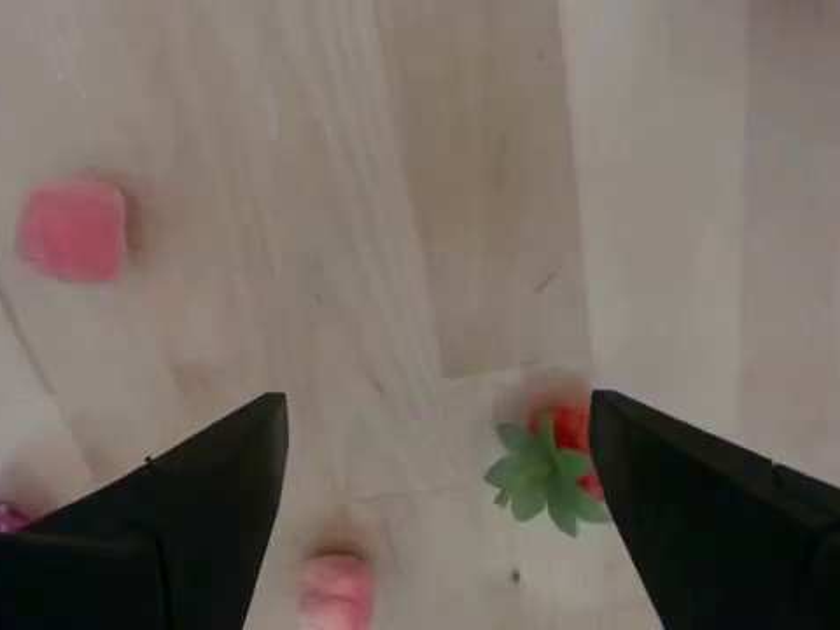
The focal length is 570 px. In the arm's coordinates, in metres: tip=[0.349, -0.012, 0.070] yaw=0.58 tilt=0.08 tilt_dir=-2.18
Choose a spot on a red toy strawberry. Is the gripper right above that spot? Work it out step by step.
Red toy strawberry: pixel (545, 478)
Spot straight below the gripper: (434, 285)
Gap right in the image ≈ 0.041 m
Gap up in the image ≈ -0.067 m
Image right, in the arm's axes = (cos(yaw), sin(yaw)) = (cos(0.58), sin(0.58)) = (0.836, 0.548)
Image up, in the arm's axes = (-sin(yaw), cos(yaw)) = (-0.548, 0.836)
Move = gap right × image right + gap up × image up = 0.041 × (0.836, 0.548) + (-0.067) × (-0.548, 0.836) = (0.071, -0.034) m
Goal = tip + move = (0.349, -0.012) + (0.071, -0.034) = (0.420, -0.046) m
Distance to move = √(0.071² + (-0.034)²) = 0.079 m
Lined up (within 0.02 m)? 0.079 ≥ 0.02, so no
